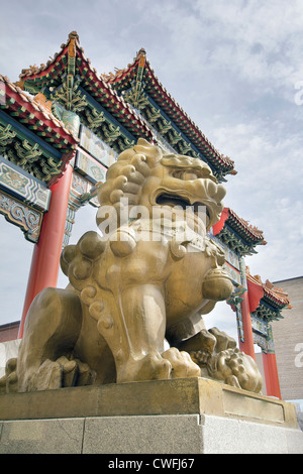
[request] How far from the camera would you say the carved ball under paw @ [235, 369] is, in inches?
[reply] 109.6 in
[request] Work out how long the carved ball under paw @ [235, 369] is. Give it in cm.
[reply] 33.1 cm
